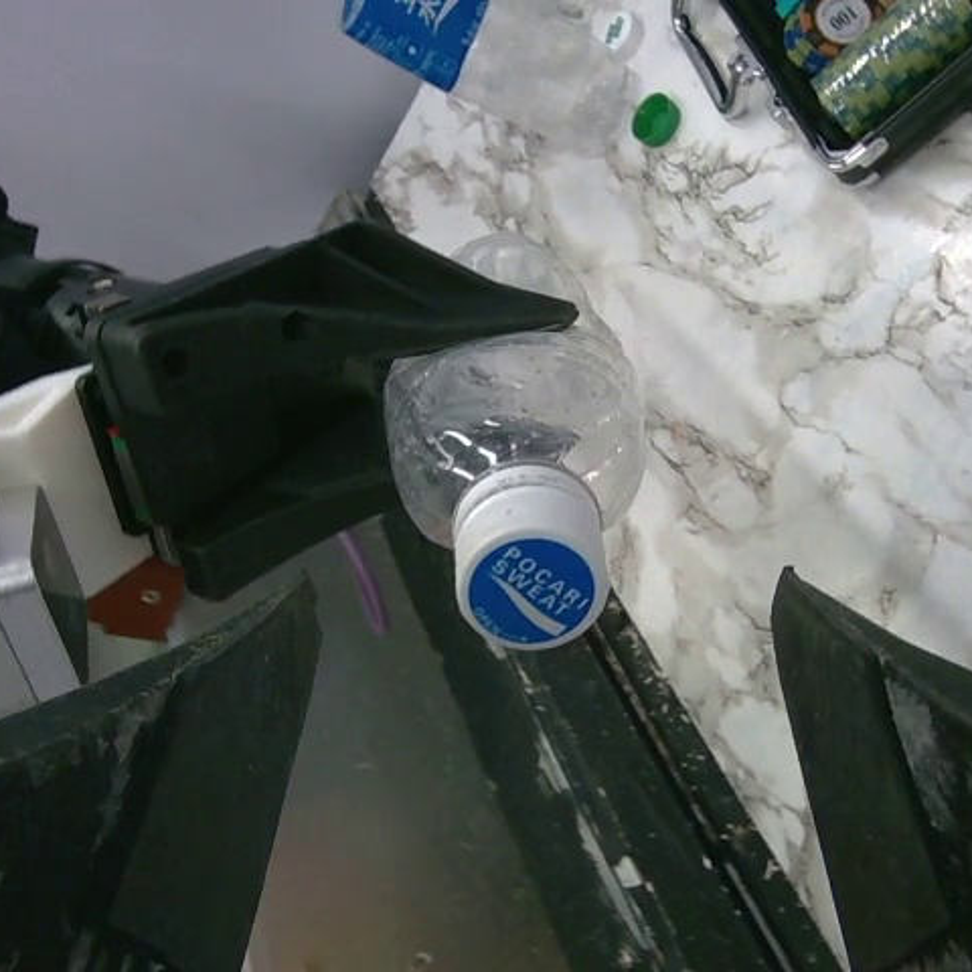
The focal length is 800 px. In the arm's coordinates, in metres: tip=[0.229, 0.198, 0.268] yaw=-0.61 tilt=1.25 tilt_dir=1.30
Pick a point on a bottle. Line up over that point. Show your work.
Bottle: at (517, 434)
Spot straight below the gripper: (549, 595)
Offset right in the image ≈ -0.023 m
Offset up in the image ≈ 0.039 m
Image right, in the arm's axes = (cos(yaw), sin(yaw)) = (cos(-0.61), sin(-0.61)) = (0.820, -0.573)
Image up, in the arm's axes = (-sin(yaw), cos(yaw)) = (0.573, 0.820)
Move = offset right × image right + offset up × image up = -0.023 × (0.820, -0.573) + 0.039 × (0.573, 0.820) = (0.003, 0.045) m
New position = tip + move = (0.229, 0.198) + (0.003, 0.045) = (0.232, 0.243) m
Distance to move = √(0.003² + 0.045²) = 0.045 m
Already lined up (within 0.02 m)? 0.045 ≥ 0.02, so no
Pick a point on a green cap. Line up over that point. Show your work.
Green cap: at (657, 120)
Spot straight below the gripper: (549, 595)
Offset right in the image ≈ -0.150 m (measured parallel to the ground, though from here the point appears right of the landing spot)
Offset up in the image ≈ 0.322 m
Image right, in the arm's axes = (cos(yaw), sin(yaw)) = (cos(-0.61), sin(-0.61)) = (0.820, -0.573)
Image up, in the arm's axes = (-sin(yaw), cos(yaw)) = (0.573, 0.820)
Move = offset right × image right + offset up × image up = -0.150 × (0.820, -0.573) + 0.322 × (0.573, 0.820) = (0.062, 0.350) m
New position = tip + move = (0.229, 0.198) + (0.062, 0.350) = (0.291, 0.548) m
Distance to move = √(0.062² + 0.350²) = 0.355 m
Already lined up (within 0.02 m)? 0.355 ≥ 0.02, so no
